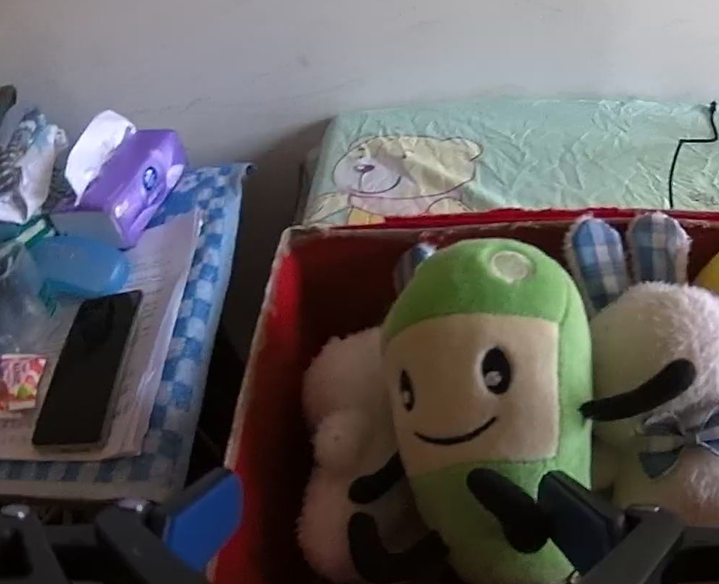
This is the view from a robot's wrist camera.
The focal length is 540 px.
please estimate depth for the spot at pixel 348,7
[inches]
Approximately 21.7 in.
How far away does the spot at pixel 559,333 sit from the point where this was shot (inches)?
Approximately 6.3 in.
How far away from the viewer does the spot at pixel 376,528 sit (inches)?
Approximately 6.8 in.
